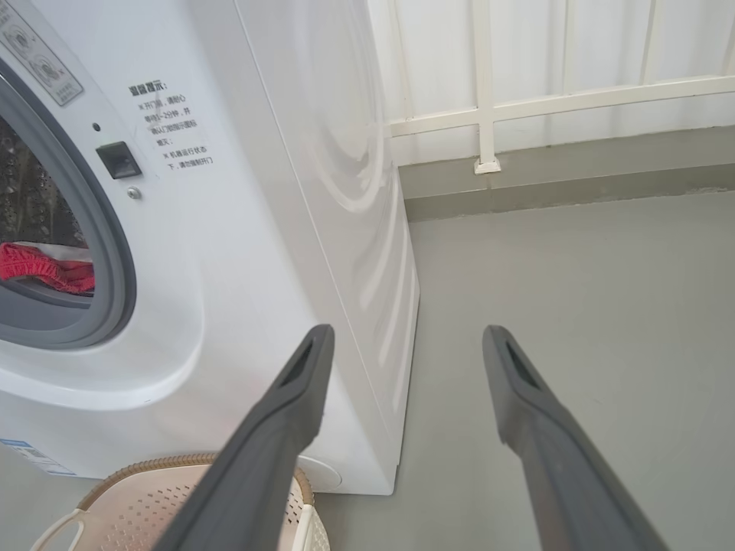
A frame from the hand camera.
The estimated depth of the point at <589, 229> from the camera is 744 millimeters.
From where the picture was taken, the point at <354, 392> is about 355 millimeters away.
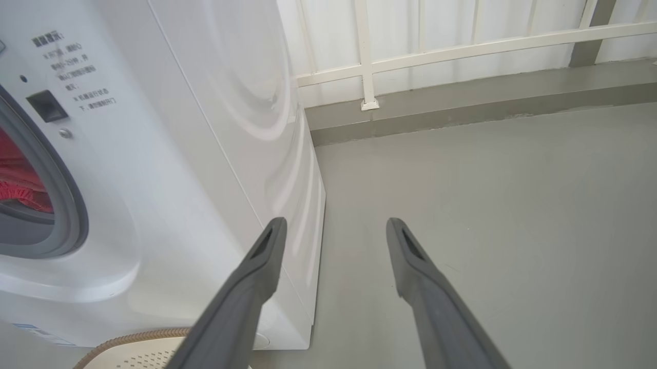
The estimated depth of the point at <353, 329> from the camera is 441 millimeters.
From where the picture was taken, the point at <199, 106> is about 204 millimeters away.
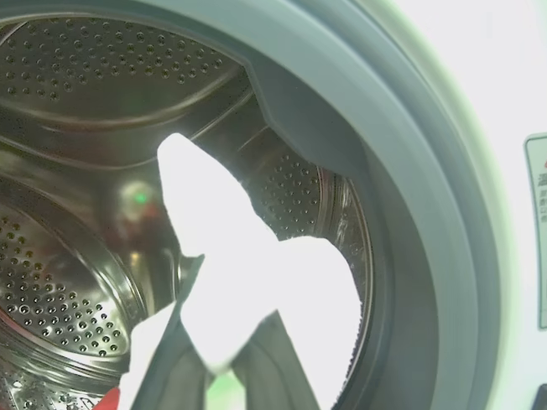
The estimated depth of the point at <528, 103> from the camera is 154 millimeters.
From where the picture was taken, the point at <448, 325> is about 167 millimeters away.
